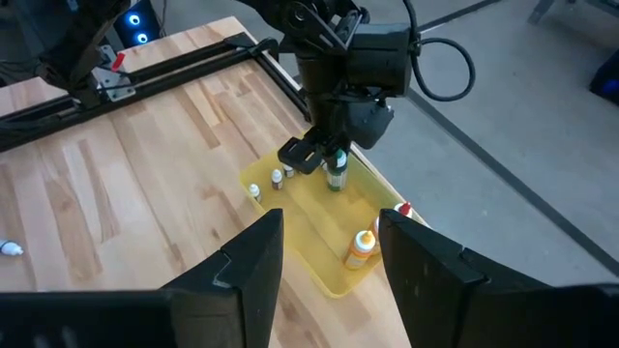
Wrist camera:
**The gripper tips — how far from the bottle seen at x=364, y=242 (millimeters)? Leave out the unit.**
337

